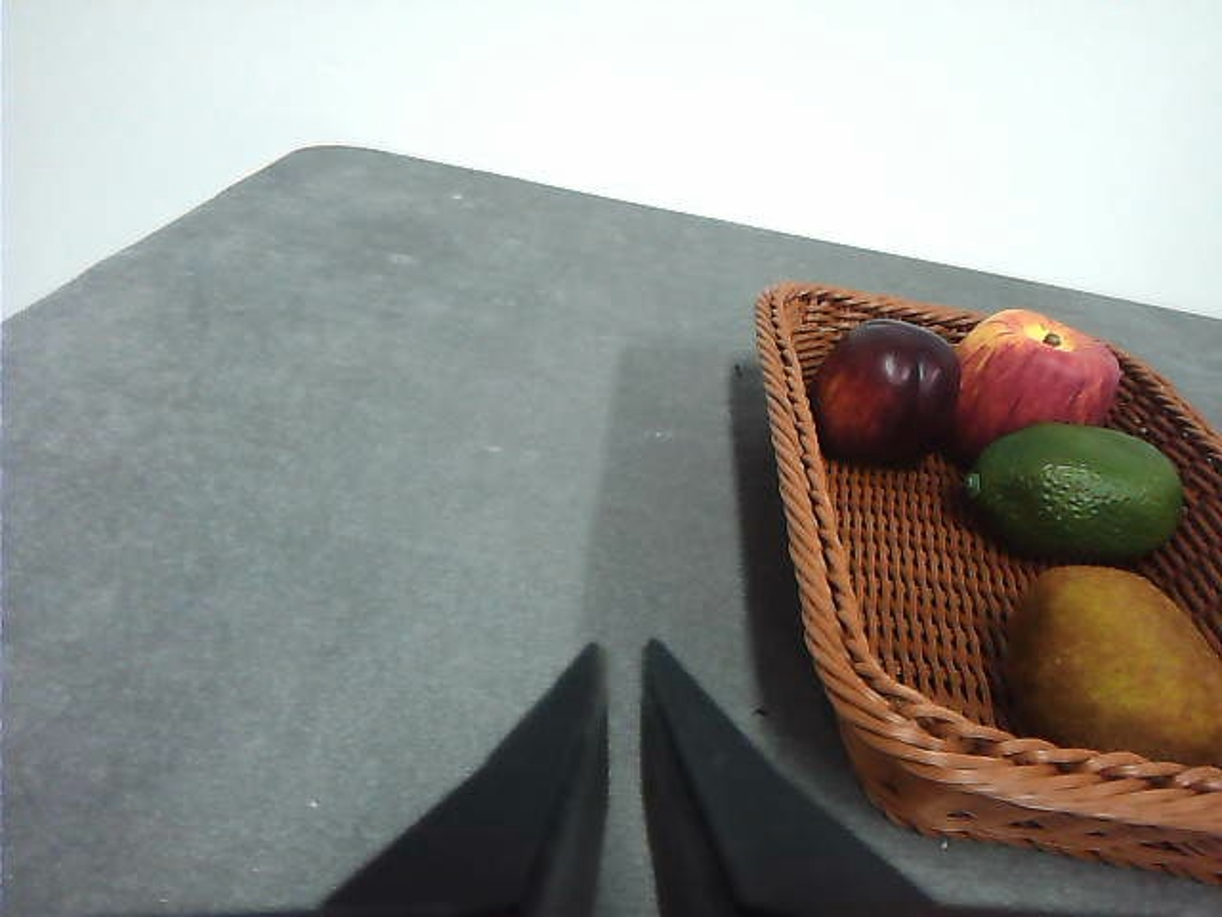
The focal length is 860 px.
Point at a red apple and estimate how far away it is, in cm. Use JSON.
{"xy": [1033, 375], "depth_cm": 36.7}
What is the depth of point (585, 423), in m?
0.402
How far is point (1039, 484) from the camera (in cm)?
33.4
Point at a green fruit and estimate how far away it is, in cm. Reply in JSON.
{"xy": [1074, 490], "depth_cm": 33.0}
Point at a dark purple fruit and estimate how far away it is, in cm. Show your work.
Pixel: (888, 388)
Edge pixels: (869, 462), (897, 321)
Size in the image = √((897 − 869)² + (462 − 321)²) = 144 px
Real size ≈ 6.3 cm
Depth = focal length × real size ÷ size in the image = 860 × 6.3 ÷ 144 = 37.6 cm
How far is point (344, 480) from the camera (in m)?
0.333
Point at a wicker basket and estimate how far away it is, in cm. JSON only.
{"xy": [823, 575], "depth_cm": 24.4}
